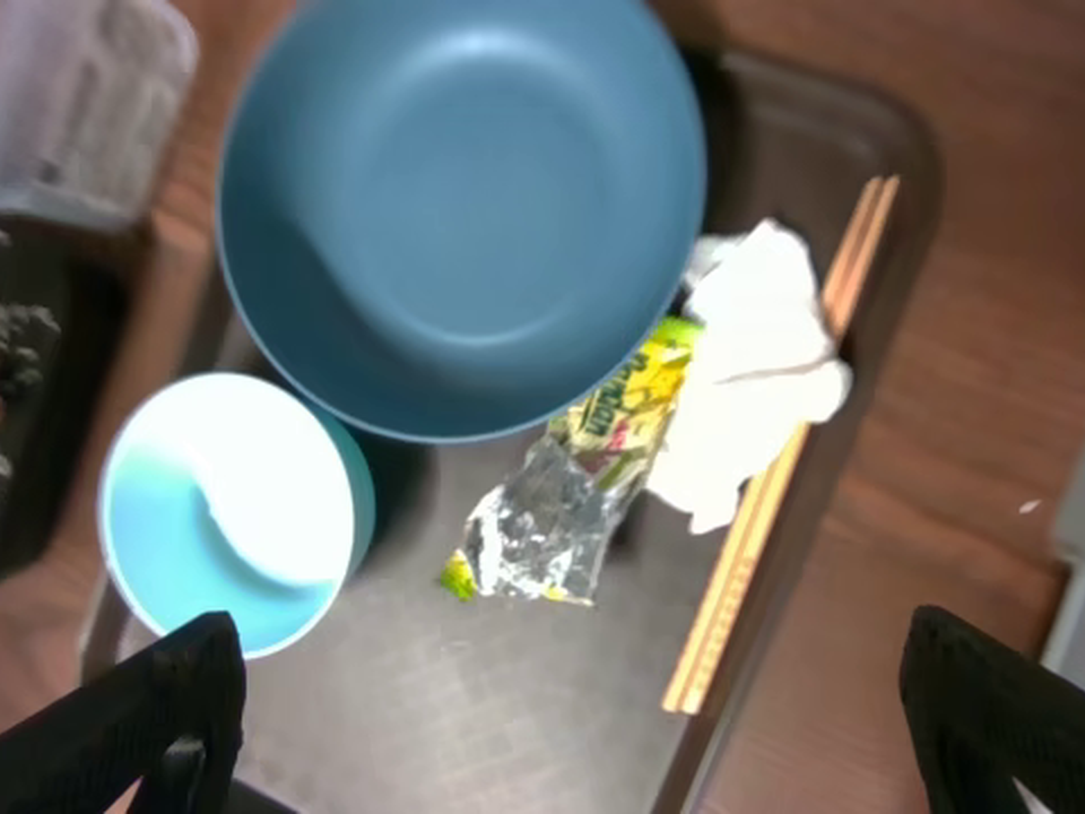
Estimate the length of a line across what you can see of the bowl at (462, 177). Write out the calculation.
Actual size ≈ 20.2 cm
Opposite edges: (218, 221), (699, 221)
Apparent size = 699 − 218 = 481 px
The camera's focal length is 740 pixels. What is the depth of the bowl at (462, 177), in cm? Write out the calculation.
Depth = focal length × actual size ÷ apparent size = 740 × 20.2 ÷ 481 = 31.1 cm
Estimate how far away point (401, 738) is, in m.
0.345
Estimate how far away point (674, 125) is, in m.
0.291
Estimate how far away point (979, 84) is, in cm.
29.8
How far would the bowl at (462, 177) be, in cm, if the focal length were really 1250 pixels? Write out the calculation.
Depth = focal length × actual size ÷ apparent size = 1250 × 20.2 ÷ 481 = 52.5 cm
